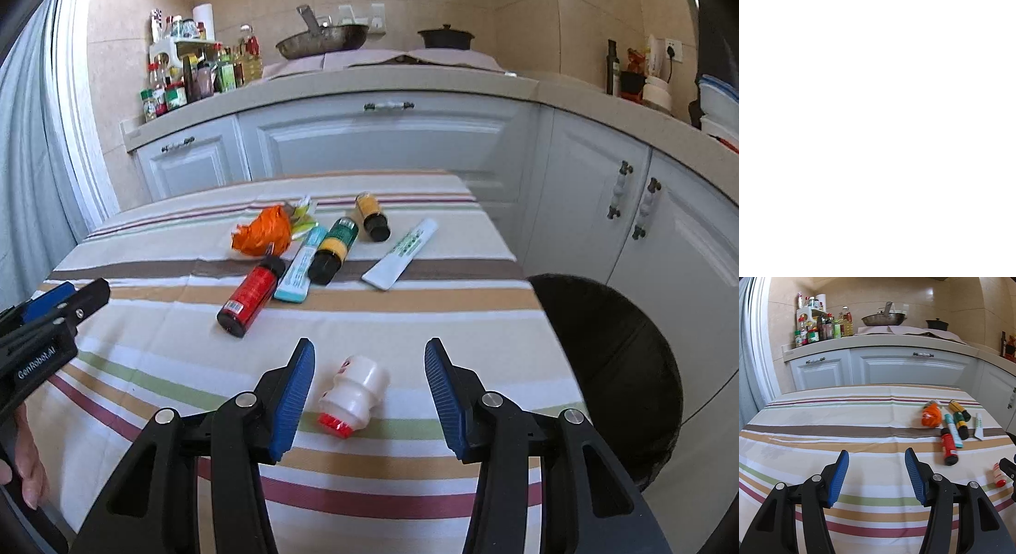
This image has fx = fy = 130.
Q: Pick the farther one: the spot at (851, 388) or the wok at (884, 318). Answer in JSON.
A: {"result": "wok at (884, 318)"}
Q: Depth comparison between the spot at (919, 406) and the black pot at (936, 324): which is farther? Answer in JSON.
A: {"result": "black pot at (936, 324)"}
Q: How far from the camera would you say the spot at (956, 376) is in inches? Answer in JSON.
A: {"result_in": 27.8}
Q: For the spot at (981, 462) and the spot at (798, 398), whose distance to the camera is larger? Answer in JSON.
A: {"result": "spot at (798, 398)"}
